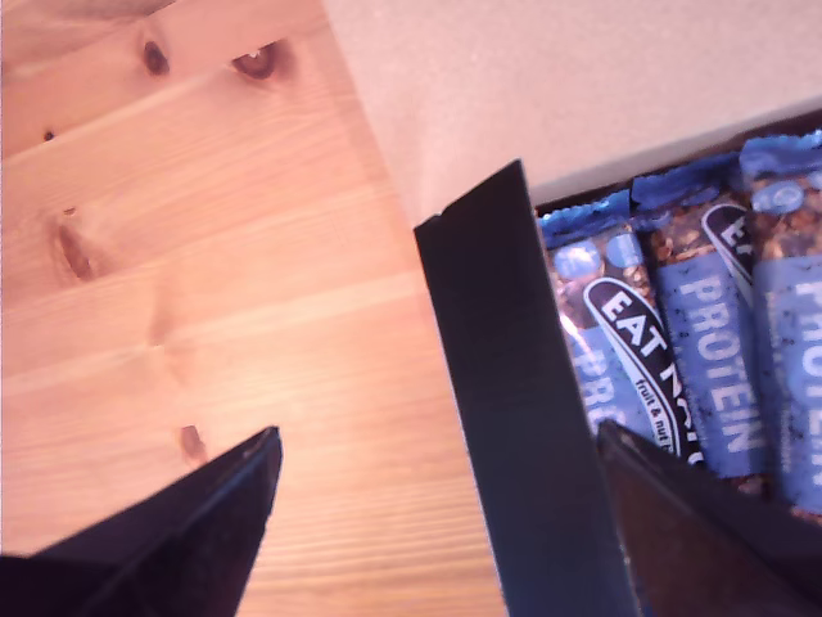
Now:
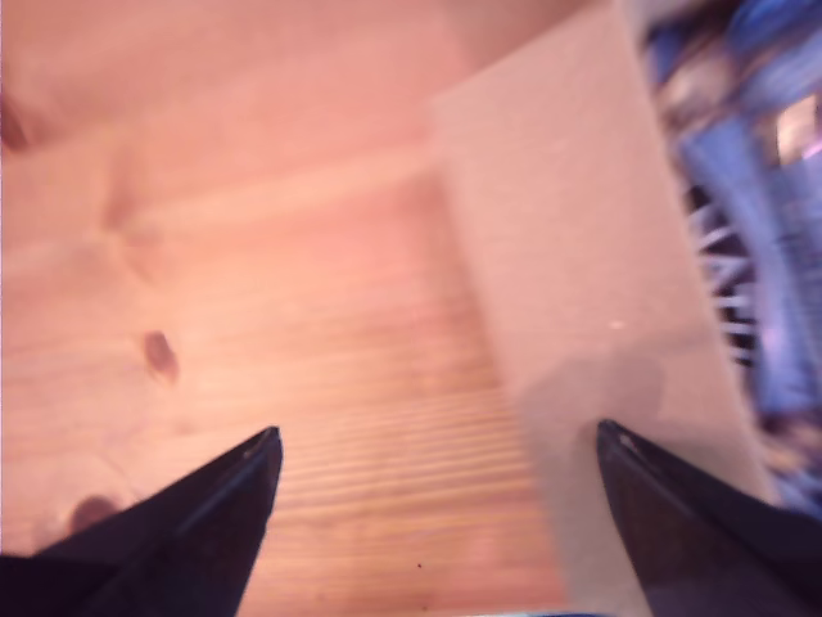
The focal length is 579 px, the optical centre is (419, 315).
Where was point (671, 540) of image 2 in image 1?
on the gripper
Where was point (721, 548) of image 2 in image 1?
on the gripper
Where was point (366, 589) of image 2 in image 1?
out of view
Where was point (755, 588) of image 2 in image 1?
on the gripper
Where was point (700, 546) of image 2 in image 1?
on the gripper
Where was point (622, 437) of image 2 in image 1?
on the gripper
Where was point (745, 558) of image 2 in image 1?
on the gripper
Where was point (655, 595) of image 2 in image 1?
on the gripper
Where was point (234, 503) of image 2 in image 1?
on the gripper
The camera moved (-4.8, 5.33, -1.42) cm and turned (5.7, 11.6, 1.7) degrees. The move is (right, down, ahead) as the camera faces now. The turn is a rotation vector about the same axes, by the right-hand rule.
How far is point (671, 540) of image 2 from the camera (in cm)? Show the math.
Match in image 1: it moves with the camera, so can't triangulate
Depth by eye ≈ 10.0 cm
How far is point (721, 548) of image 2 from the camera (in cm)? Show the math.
Match in image 1: it moves with the camera, so can't triangulate
Depth by eye ≈ 8.6 cm
